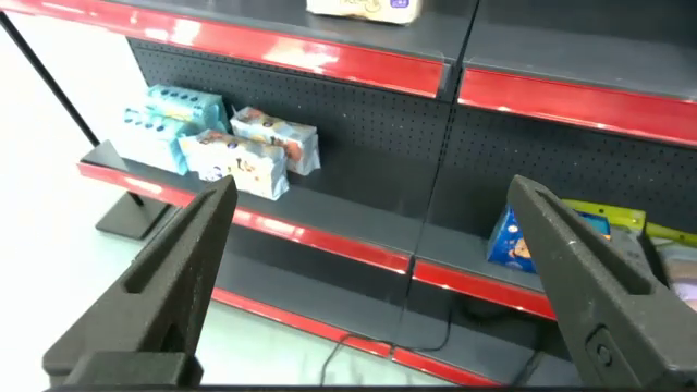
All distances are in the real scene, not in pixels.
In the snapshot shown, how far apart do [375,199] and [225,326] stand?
2.106ft

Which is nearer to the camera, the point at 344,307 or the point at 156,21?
the point at 156,21

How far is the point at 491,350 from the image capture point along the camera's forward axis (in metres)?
0.932

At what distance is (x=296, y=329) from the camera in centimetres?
104.0

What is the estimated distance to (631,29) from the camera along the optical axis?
18.19 inches

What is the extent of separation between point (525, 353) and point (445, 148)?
1.898ft

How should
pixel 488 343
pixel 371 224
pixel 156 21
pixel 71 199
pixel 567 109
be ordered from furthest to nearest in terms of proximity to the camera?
1. pixel 71 199
2. pixel 488 343
3. pixel 371 224
4. pixel 156 21
5. pixel 567 109

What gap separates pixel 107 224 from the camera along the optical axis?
1.364m

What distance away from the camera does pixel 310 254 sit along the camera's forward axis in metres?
1.121

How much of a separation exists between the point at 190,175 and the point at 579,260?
86.7 centimetres

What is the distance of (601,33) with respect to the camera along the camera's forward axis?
456 mm

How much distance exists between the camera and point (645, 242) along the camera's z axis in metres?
0.704

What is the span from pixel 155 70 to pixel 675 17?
1081mm

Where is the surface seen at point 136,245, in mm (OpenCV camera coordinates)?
(-785, 164, 1316)

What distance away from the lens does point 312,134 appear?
0.802 meters

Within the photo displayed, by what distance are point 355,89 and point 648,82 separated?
1.764 ft

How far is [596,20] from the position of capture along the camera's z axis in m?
0.484

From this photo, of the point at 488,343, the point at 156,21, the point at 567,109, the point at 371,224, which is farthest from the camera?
the point at 488,343

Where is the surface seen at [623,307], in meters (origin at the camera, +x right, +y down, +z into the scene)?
(0.057, 0.022, 0.073)

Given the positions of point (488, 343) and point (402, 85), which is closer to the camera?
point (402, 85)

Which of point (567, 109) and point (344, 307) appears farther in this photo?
point (344, 307)

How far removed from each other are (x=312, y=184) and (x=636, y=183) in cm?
67.8

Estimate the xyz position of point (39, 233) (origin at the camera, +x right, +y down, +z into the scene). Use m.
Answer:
(-1.189, 0.124, 1.364)
